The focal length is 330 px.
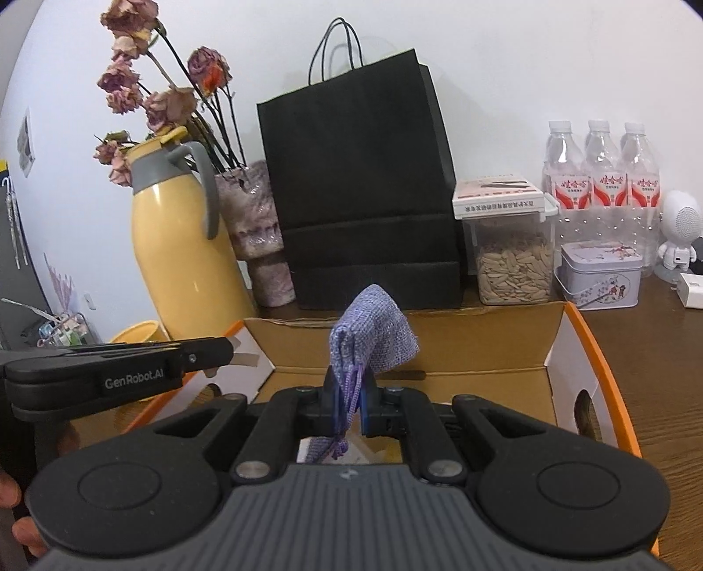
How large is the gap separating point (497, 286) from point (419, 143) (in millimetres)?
196

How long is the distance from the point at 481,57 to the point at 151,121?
0.485 metres

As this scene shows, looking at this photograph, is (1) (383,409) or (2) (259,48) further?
(2) (259,48)

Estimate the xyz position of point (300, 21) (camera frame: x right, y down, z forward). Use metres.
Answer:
(-0.085, -0.462, 0.408)

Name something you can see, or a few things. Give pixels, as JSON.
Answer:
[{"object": "purple pouch", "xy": [373, 338]}]

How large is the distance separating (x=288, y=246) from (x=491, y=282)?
29.5 cm

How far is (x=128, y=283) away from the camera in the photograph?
959mm

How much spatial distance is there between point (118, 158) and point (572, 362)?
0.628 m

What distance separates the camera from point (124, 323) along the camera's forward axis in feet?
3.636

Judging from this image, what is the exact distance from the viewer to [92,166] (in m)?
0.791

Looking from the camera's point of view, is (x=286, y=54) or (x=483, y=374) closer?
(x=483, y=374)

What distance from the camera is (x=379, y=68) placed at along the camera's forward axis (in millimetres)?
321

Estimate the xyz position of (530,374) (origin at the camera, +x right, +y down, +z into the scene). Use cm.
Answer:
(16.5, 7.3, 26.2)

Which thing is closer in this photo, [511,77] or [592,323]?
[592,323]

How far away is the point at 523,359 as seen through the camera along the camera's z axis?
26.5 centimetres

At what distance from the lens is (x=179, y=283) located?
37.9 centimetres

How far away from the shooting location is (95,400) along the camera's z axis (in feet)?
0.276

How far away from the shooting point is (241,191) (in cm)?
46.3
